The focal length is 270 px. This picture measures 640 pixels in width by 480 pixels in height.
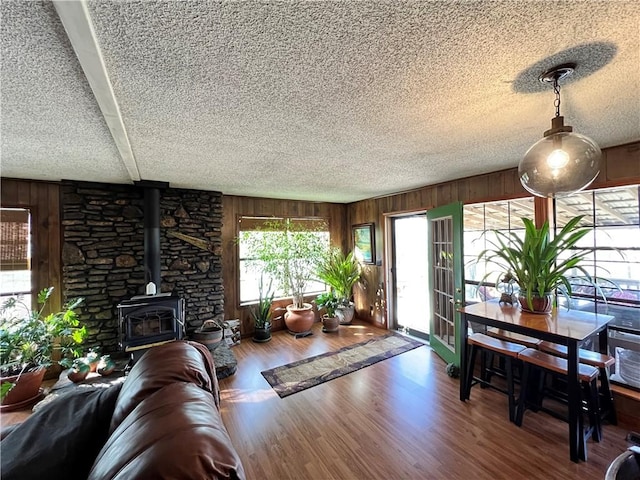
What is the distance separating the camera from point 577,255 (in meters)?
2.18

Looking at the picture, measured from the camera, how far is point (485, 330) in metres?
3.13

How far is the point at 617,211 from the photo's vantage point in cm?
232

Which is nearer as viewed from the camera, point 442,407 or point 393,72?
point 393,72

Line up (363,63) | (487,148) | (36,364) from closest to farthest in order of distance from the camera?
(363,63) → (487,148) → (36,364)

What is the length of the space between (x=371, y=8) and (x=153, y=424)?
1497mm

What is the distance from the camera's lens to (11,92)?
1312 mm

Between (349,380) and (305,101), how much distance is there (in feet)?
9.08

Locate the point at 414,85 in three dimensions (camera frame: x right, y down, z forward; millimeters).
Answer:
(460, -753, 1323)

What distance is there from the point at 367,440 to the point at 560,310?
208 centimetres

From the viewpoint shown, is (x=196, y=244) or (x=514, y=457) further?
(x=196, y=244)

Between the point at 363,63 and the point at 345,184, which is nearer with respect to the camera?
the point at 363,63

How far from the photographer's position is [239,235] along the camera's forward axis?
443 centimetres

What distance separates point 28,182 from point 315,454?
409 cm

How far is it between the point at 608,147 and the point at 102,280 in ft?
17.8

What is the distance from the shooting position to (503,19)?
3.04 ft

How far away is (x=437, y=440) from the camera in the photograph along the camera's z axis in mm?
2066

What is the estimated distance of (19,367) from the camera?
8.73ft

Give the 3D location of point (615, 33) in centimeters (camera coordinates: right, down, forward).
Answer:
(109, -76, 100)

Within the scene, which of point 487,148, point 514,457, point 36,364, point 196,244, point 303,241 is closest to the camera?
point 514,457

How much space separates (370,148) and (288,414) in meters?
2.42

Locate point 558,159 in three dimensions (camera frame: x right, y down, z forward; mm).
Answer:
(1133, -382, 1290)

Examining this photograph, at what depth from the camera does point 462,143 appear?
2160 millimetres
